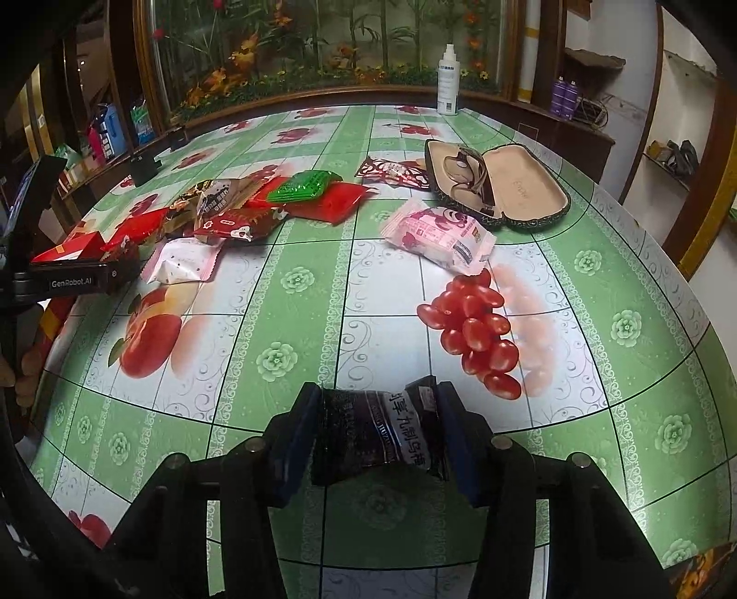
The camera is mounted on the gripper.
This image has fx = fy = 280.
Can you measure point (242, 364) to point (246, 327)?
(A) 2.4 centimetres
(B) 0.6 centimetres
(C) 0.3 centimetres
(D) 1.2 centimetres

A

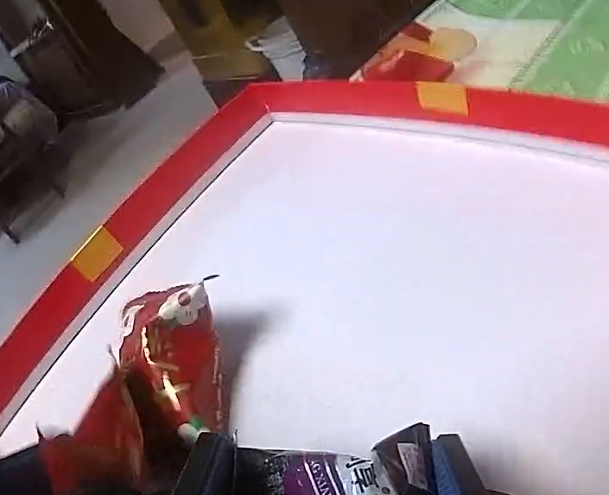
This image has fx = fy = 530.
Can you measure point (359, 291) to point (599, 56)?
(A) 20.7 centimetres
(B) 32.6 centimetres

A

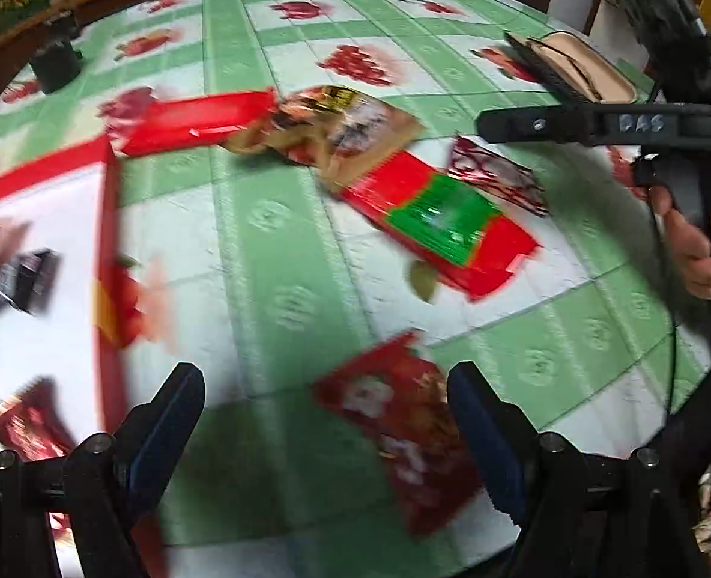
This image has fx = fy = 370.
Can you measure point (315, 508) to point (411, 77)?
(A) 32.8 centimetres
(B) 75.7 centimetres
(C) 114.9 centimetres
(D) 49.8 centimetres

A

